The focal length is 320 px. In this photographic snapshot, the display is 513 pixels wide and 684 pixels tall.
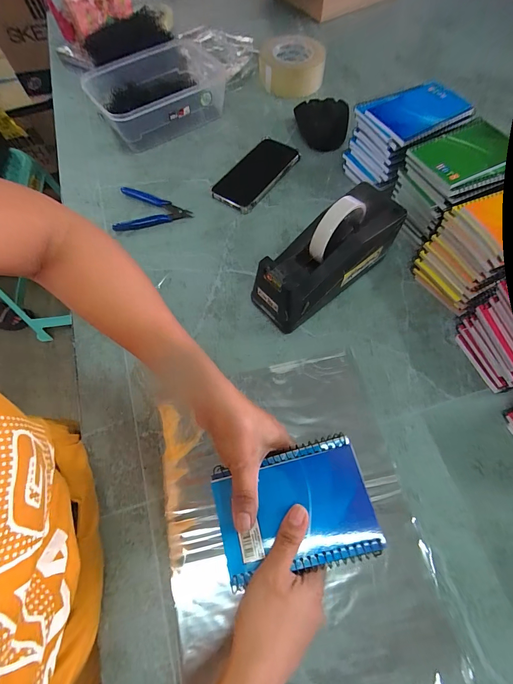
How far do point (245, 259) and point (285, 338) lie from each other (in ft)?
0.467

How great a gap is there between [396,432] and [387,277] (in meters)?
0.223

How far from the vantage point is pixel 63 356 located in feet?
4.730

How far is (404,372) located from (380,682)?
301 millimetres

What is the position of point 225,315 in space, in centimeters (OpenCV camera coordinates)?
(-4.4, -3.7, 44.7)

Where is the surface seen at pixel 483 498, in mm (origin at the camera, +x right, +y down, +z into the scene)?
(245, 169, 344)

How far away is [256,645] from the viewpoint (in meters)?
0.215

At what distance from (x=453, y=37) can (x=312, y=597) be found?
3.680 ft

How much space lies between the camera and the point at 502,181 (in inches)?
16.34

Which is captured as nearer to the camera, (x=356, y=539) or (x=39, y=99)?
(x=356, y=539)

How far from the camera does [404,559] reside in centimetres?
32.4

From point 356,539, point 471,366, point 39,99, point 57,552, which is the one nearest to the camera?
point 57,552

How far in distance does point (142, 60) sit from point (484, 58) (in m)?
0.749

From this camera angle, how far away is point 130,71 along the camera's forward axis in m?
0.644

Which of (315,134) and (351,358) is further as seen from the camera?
(315,134)

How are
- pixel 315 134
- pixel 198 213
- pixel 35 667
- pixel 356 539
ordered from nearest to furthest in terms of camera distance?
pixel 35 667
pixel 356 539
pixel 198 213
pixel 315 134

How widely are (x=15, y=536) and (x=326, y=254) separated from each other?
37.2 cm

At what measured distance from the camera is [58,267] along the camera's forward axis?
9.83 inches

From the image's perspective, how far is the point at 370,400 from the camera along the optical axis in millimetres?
393

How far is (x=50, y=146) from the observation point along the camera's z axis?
147.4cm

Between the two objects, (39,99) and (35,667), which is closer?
(35,667)

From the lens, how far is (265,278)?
377 millimetres

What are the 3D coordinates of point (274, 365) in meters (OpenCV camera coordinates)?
(0.024, 0.031, 0.410)
